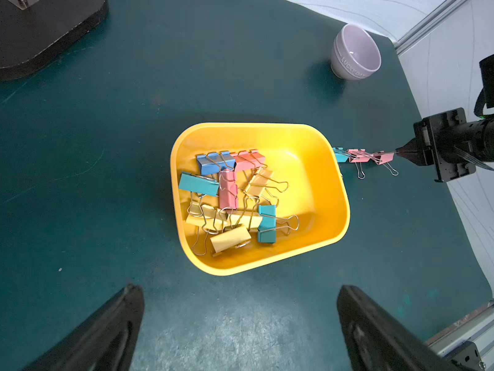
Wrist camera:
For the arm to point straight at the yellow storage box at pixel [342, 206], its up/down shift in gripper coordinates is 82 mm down.
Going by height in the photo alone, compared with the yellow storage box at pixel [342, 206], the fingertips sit lower.
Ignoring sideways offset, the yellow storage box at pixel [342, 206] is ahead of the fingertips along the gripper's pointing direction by 193 mm.
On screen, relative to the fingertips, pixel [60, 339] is lower.
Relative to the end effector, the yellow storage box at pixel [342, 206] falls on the right.
